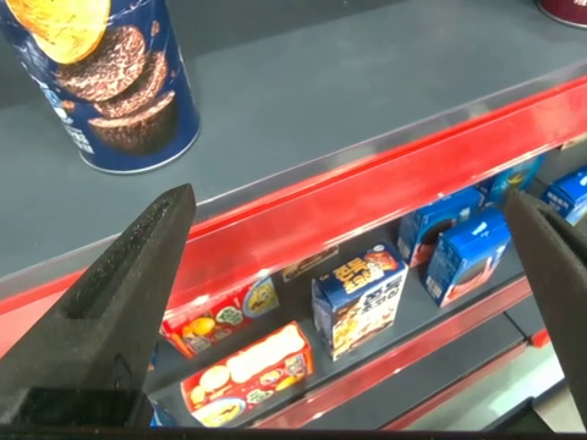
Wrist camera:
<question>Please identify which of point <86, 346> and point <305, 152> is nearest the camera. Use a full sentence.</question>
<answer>Between point <305, 152> and point <86, 346>, the nearer to the camera turns out to be point <86, 346>.</answer>
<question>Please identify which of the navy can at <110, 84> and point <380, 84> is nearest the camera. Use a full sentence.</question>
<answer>Between point <380, 84> and the navy can at <110, 84>, the nearer to the camera turns out to be the navy can at <110, 84>.</answer>
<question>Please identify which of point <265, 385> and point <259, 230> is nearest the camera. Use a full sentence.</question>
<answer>Between point <259, 230> and point <265, 385>, the nearer to the camera turns out to be point <259, 230>.</answer>
